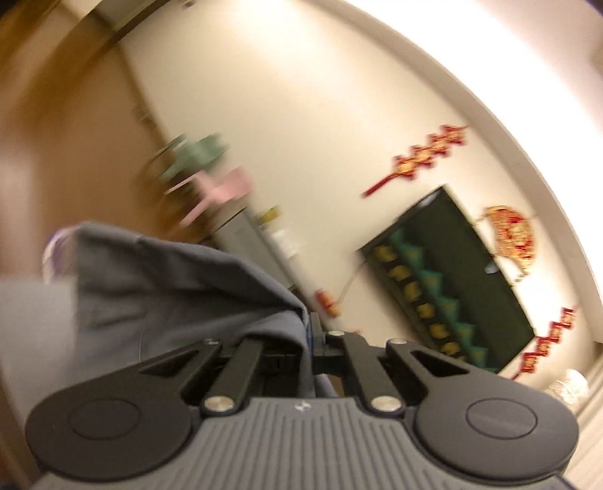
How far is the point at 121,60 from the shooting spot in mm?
2296

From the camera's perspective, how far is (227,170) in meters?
2.171

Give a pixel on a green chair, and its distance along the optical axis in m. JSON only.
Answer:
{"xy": [196, 155], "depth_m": 1.971}

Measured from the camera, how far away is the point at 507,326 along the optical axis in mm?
1680

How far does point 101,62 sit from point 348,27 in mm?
2535

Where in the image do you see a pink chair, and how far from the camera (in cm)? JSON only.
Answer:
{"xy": [222, 187], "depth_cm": 202.8}

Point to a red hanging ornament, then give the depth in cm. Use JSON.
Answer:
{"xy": [426, 155], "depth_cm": 200.2}

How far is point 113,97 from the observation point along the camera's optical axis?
168.4cm

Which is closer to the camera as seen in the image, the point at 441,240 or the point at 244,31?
the point at 441,240

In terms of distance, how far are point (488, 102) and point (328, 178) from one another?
1588mm

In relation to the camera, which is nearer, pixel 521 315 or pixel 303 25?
pixel 521 315

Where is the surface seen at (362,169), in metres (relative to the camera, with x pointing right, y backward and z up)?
(0.458, -2.052, 0.694)

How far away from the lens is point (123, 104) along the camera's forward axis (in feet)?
5.919

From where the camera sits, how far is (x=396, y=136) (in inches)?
80.33

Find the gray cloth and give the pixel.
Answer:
[170, 287]

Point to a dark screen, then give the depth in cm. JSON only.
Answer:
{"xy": [464, 283], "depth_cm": 177.1}

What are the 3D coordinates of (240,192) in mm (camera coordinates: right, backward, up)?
(-459, -2034, 509)

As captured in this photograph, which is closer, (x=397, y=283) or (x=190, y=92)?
(x=397, y=283)

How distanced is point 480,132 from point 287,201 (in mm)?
1809

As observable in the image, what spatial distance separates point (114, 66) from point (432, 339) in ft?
12.951

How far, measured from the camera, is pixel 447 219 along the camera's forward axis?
183.0 centimetres

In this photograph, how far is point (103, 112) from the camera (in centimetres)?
144.5
